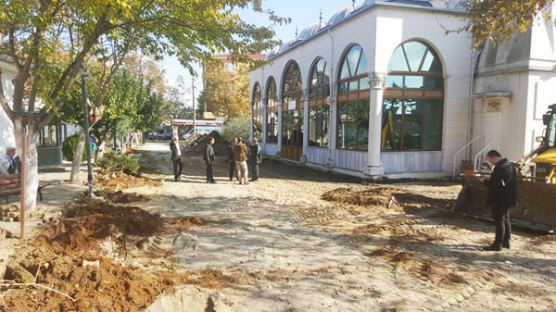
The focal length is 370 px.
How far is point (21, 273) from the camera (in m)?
4.414
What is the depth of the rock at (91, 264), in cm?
479.7
